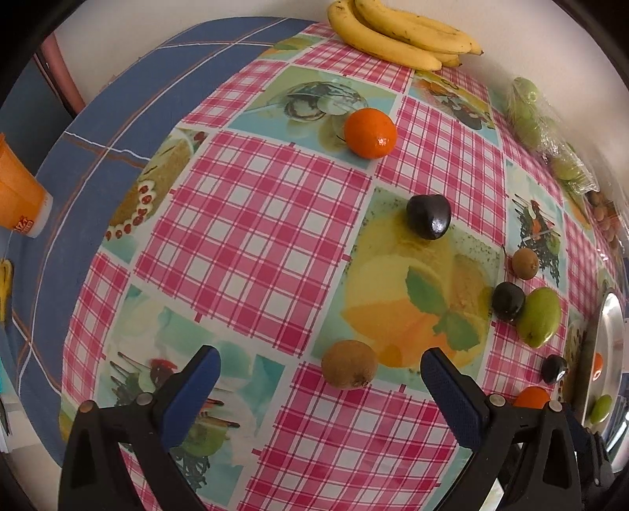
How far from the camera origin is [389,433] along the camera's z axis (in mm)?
119

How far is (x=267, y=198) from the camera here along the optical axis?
0.15m

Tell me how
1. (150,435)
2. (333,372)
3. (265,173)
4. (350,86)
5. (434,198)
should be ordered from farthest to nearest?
(350,86), (265,173), (434,198), (333,372), (150,435)

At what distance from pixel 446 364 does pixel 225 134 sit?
8.15 inches

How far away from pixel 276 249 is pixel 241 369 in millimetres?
71

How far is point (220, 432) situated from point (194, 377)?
2.48 inches

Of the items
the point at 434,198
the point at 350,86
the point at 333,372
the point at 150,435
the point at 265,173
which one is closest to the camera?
the point at 150,435

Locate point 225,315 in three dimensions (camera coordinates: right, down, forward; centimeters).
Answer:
(-5.3, 2.2, 12.8)

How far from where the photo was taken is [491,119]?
0.20 metres

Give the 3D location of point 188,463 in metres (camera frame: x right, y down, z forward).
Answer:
(-0.082, 0.118, 0.102)

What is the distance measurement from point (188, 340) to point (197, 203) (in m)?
0.09

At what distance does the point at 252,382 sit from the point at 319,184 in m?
0.13

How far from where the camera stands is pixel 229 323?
0.13m

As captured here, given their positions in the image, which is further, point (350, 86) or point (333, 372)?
point (350, 86)

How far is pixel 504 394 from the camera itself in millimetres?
129

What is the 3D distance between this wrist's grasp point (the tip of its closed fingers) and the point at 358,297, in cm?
3.3

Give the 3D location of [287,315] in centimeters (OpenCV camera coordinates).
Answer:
(-1.7, 2.1, 13.1)

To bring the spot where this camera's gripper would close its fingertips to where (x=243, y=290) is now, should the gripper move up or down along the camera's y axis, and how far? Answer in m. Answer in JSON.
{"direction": "up", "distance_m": 0.027}

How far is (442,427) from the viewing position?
0.399 feet

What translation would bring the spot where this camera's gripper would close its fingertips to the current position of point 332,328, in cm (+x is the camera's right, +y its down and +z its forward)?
(0.8, -0.6, 0.1)

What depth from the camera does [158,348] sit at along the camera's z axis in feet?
0.39

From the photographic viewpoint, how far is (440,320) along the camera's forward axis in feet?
0.45

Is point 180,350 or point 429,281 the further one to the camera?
point 429,281

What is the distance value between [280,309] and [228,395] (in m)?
0.06

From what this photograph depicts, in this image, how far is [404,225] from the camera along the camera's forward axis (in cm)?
15.0

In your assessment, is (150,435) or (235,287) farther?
(235,287)

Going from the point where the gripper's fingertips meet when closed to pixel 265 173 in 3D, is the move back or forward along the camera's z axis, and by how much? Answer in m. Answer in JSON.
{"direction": "forward", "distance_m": 0.020}
